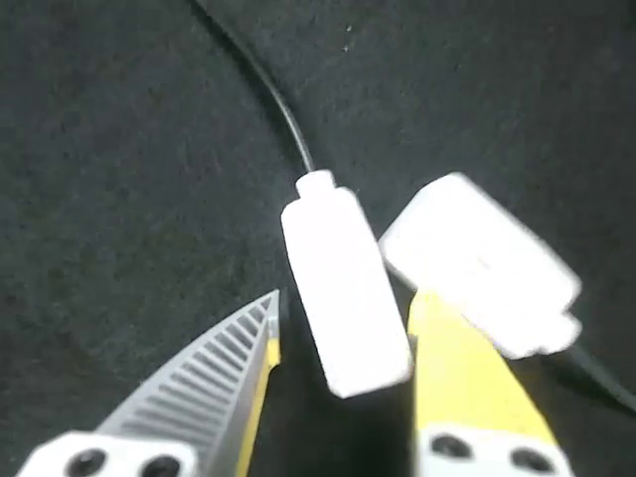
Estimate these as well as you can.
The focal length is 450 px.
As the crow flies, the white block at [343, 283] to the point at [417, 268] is 28 mm.
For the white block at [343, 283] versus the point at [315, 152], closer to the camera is the white block at [343, 283].
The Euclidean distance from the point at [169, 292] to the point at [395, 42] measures 92 mm.
